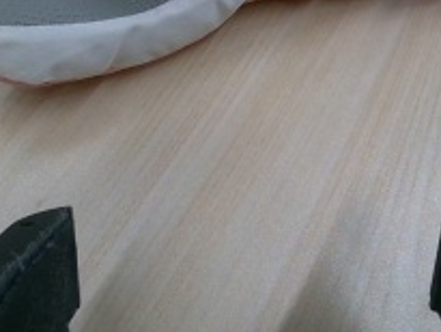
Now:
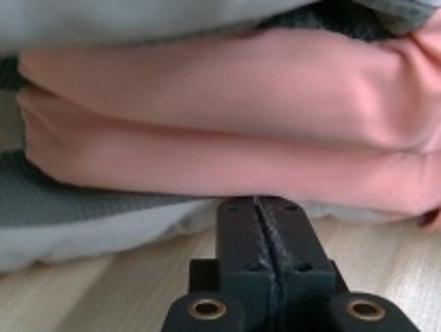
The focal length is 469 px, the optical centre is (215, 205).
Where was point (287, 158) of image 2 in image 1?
out of view
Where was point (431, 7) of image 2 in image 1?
out of view
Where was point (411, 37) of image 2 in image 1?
out of view
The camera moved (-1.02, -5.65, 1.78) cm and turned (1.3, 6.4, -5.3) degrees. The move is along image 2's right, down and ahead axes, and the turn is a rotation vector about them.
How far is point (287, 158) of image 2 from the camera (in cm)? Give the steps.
Same point in image 1: out of view, so can't triangulate
Estimated depth ≈ 9.4 cm
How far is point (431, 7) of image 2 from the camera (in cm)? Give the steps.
Same point in image 1: out of view, so can't triangulate
Estimated depth ≈ 8.8 cm
